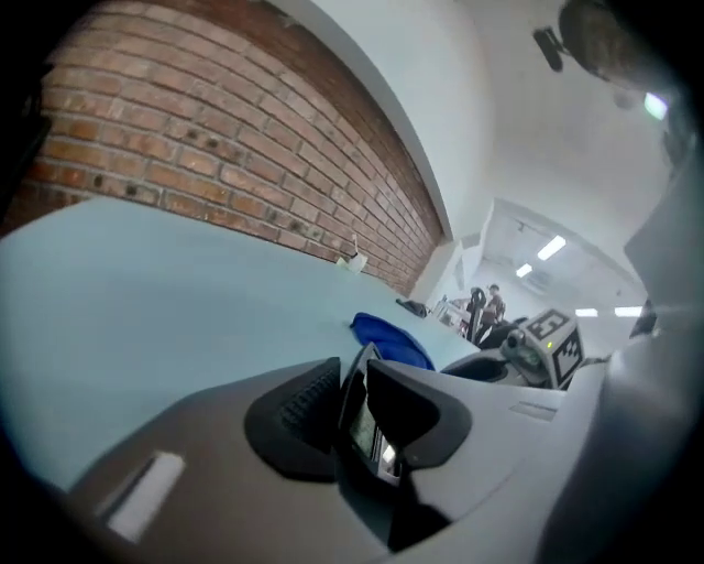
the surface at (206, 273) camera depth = 20.3 centimeters.
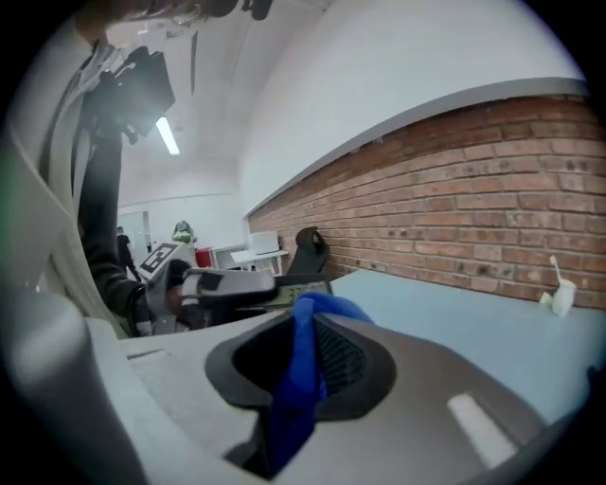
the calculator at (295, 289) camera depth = 16.4 centimeters.
